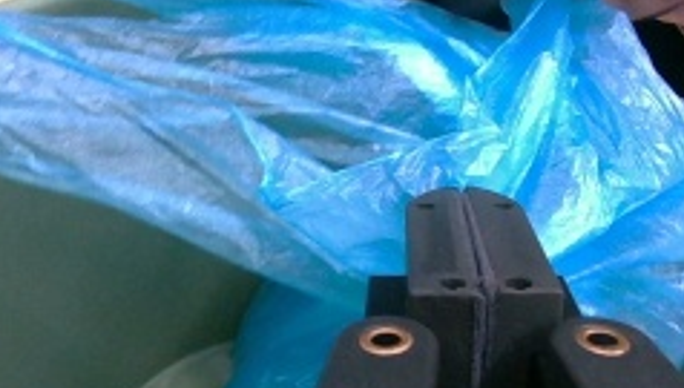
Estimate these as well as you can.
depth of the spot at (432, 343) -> 0.071 meters
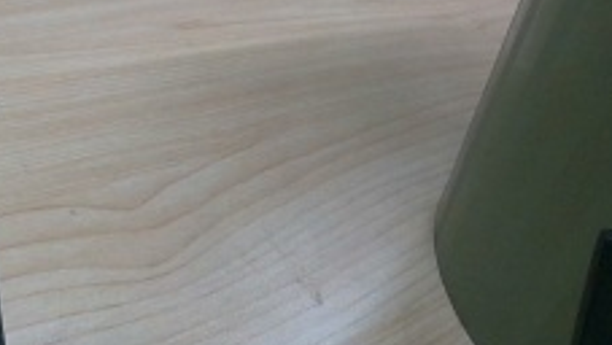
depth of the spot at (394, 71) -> 0.298 meters
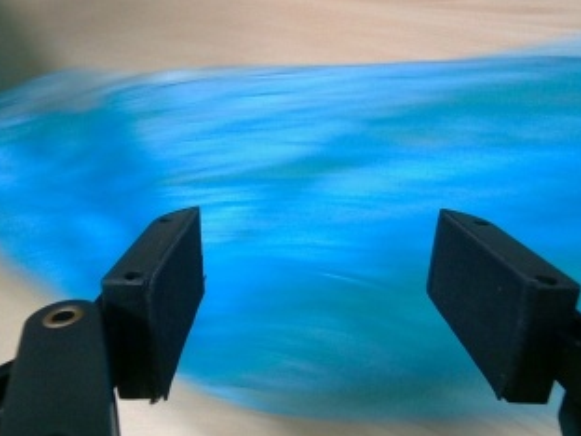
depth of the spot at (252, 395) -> 0.148 meters
